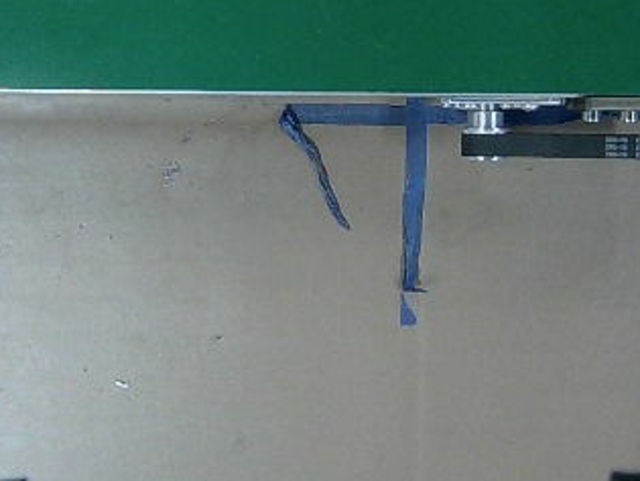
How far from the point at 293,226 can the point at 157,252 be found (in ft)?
0.224

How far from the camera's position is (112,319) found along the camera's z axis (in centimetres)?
46.4

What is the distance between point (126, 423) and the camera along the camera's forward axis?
0.471 metres

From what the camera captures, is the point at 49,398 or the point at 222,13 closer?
the point at 222,13

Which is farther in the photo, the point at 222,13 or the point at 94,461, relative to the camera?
the point at 94,461

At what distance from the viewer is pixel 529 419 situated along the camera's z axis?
0.473 metres

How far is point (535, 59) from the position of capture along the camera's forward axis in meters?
0.379

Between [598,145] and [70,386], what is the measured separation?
0.274m

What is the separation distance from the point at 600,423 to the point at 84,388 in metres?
0.252

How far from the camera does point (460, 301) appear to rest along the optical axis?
18.31 inches

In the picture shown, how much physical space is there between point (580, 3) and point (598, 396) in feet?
0.646

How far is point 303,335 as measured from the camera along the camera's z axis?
466 mm

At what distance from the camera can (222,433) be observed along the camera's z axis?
1.549 feet

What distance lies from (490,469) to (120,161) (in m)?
0.235

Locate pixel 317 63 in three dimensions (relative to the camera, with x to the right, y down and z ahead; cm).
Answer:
(-0.1, -7.2, 37.7)

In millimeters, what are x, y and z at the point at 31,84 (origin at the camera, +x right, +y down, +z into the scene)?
(-118, -64, 374)

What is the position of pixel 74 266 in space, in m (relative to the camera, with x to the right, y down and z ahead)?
(-0.122, 0.013, 0.460)

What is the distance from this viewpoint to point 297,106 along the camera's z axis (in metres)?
0.451

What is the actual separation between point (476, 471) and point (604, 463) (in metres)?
0.061

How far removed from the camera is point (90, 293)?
1.517 feet
